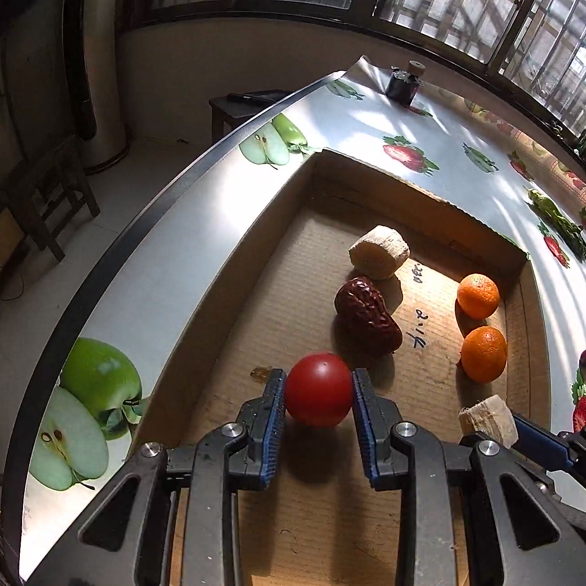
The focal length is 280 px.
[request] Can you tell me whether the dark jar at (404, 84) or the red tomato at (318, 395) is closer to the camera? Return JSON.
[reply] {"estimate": "red tomato"}
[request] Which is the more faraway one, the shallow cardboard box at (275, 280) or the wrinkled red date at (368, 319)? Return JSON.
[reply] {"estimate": "shallow cardboard box"}
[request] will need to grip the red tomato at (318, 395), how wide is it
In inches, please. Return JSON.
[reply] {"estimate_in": 1.1}
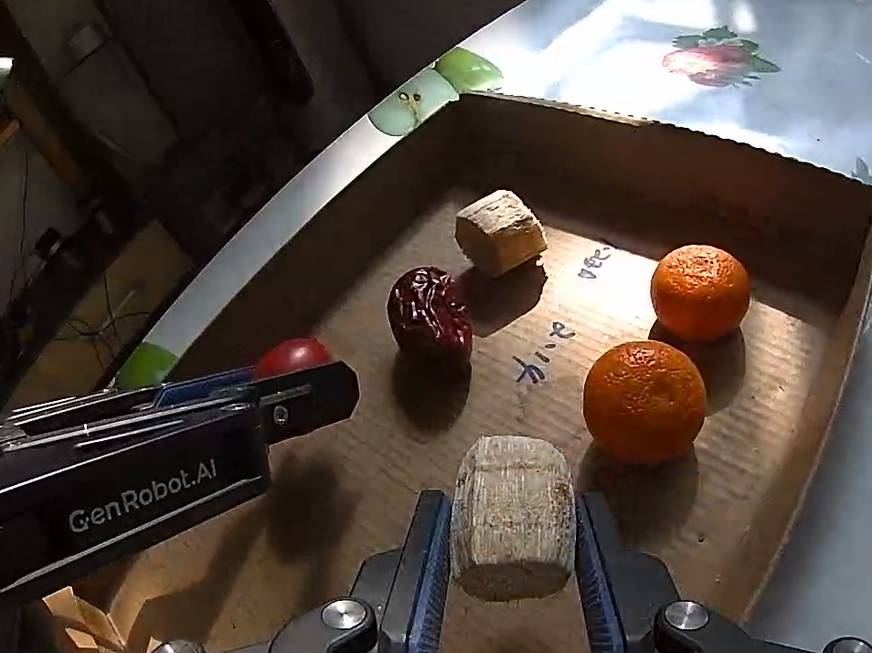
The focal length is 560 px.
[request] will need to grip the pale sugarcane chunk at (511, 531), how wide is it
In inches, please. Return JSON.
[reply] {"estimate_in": 1.0}
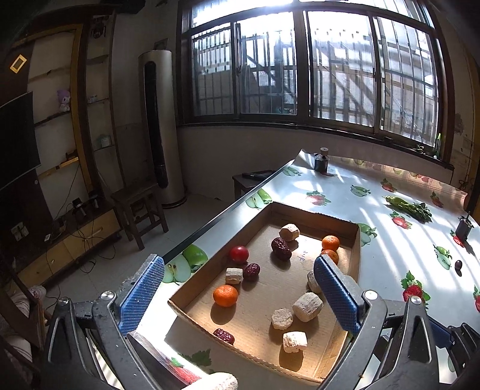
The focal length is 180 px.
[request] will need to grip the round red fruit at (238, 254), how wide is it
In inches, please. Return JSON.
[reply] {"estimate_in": 1.2}
